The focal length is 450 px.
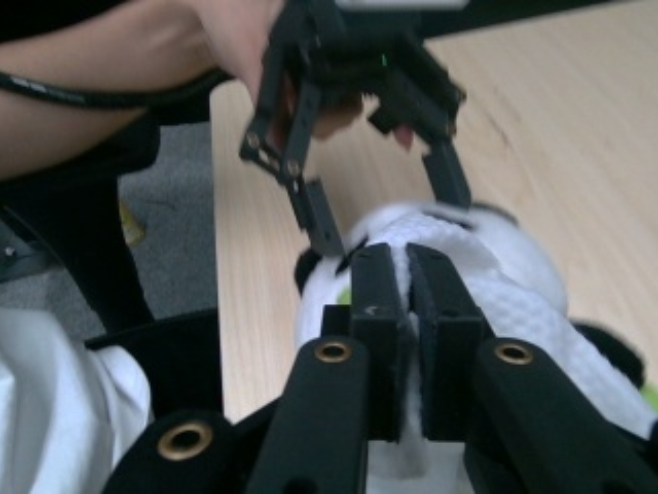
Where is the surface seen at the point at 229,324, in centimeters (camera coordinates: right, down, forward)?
(-6.8, 5.3, 31.0)

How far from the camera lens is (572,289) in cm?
29.1

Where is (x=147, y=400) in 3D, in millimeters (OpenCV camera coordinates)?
(-143, 121, 358)

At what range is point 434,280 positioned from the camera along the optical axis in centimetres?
8.6

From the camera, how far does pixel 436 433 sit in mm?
78

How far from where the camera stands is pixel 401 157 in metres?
0.392

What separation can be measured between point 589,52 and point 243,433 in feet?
1.782

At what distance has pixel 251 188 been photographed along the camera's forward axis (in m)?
0.392

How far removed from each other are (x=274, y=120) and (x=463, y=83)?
0.307 m

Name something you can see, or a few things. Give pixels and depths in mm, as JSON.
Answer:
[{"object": "white textured wipe", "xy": [496, 283], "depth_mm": 119}]

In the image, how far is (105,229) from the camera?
1.525 ft

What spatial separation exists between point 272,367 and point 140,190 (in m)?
1.291

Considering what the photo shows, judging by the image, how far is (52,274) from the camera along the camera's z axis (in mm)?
1236

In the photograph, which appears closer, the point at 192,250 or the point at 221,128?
the point at 221,128

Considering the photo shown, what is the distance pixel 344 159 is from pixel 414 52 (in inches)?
6.83

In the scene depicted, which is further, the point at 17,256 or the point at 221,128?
the point at 17,256

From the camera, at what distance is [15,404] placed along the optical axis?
0.974ft

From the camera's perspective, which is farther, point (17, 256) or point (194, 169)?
point (194, 169)
